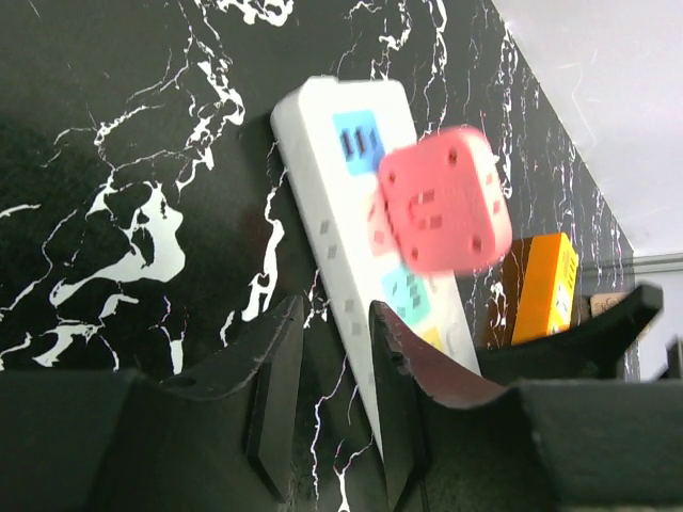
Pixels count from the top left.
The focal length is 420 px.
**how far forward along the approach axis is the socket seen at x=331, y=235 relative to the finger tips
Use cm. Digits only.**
5.7

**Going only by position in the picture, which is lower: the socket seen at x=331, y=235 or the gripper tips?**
the gripper tips

